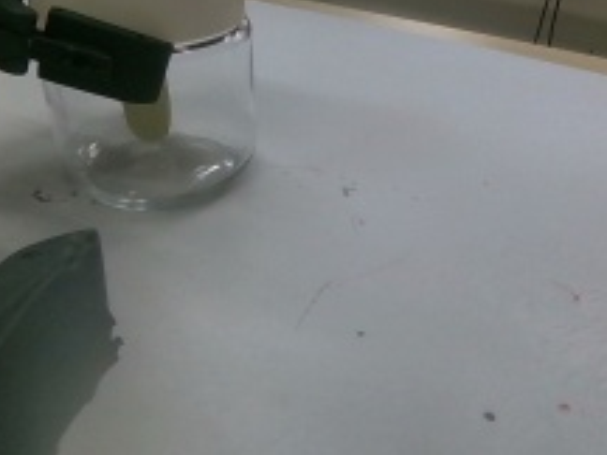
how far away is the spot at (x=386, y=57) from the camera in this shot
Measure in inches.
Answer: 16.1 in from the camera.
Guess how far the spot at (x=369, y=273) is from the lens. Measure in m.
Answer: It's 0.218 m away.
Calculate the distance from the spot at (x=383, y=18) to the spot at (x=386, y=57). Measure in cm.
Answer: Roughly 17.3 cm in a straight line.
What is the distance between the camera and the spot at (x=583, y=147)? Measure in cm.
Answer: It's about 30.0 cm away.
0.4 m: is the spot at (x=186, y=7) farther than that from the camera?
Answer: nope
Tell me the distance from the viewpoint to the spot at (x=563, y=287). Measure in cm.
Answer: Close to 21.1 cm.
